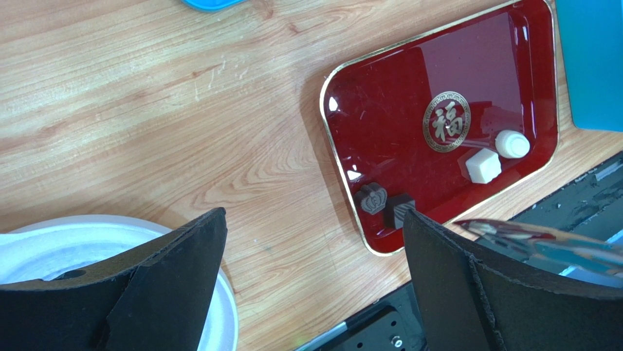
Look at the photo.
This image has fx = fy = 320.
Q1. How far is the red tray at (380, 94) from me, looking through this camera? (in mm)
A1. 259

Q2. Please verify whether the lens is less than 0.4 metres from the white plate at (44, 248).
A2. yes

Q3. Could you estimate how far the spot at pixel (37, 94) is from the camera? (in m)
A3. 0.183

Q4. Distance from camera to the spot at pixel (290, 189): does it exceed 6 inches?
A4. yes

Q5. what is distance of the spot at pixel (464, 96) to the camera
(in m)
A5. 0.289

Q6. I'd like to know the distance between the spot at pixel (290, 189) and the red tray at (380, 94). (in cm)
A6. 10.7

